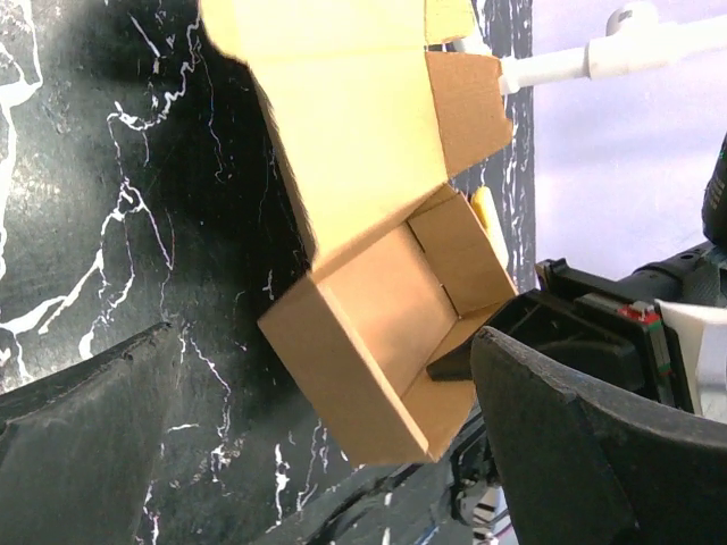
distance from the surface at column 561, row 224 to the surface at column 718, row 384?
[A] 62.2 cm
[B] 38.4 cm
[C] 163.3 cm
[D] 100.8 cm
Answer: [A] 62.2 cm
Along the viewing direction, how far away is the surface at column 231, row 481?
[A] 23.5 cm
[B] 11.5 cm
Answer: [A] 23.5 cm
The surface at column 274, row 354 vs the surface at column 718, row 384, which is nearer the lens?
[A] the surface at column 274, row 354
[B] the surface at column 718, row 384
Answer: [B] the surface at column 718, row 384
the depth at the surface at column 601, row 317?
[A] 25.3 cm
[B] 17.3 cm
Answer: [A] 25.3 cm
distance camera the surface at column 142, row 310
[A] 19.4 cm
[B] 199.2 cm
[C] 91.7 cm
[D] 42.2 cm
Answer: [A] 19.4 cm
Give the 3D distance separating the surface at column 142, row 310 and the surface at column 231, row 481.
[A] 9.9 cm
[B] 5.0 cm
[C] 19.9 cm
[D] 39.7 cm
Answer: [A] 9.9 cm
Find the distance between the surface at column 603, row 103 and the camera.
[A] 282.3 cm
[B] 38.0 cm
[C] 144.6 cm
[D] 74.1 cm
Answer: [D] 74.1 cm
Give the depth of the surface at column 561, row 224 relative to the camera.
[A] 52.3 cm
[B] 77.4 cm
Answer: [B] 77.4 cm
